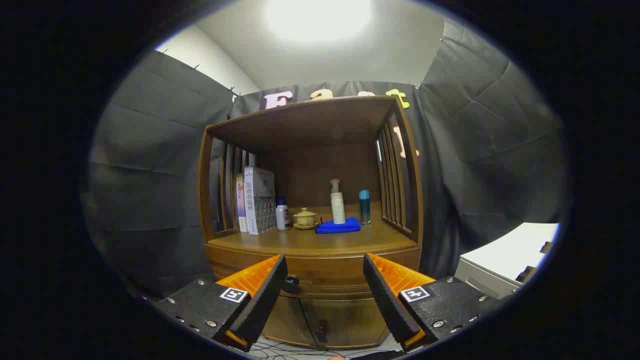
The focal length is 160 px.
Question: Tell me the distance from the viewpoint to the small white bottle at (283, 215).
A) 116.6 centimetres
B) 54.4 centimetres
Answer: B)

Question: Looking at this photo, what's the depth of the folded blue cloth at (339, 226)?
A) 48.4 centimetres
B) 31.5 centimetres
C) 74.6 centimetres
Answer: A)

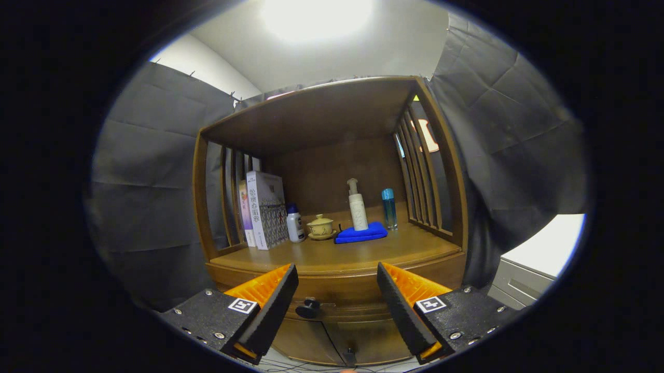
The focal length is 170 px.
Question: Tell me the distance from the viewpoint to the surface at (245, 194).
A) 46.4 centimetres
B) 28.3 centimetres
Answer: A)

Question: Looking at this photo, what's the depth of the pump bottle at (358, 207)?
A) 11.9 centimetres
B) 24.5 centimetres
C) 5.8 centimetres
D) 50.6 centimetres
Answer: D)

